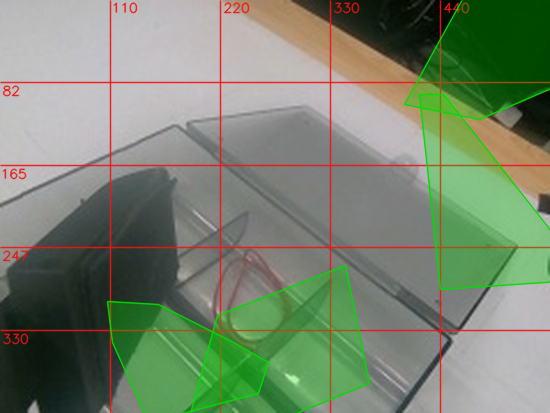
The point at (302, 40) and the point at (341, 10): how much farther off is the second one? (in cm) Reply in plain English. The range offset of the point at (341, 10) beyond the point at (302, 40) is 127.1 cm.
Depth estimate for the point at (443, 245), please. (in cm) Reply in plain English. Along the camera's viewing axis, the point at (443, 245) is 30.2 cm out.
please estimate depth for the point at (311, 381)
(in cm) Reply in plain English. Measured from the camera, the point at (311, 381) is 23.5 cm away.
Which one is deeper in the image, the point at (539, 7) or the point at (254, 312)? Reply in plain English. Of the pair the point at (254, 312) and the point at (539, 7), the one farther out is the point at (539, 7).
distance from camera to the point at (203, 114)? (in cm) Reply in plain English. Measured from the camera, the point at (203, 114) is 36.1 cm away.
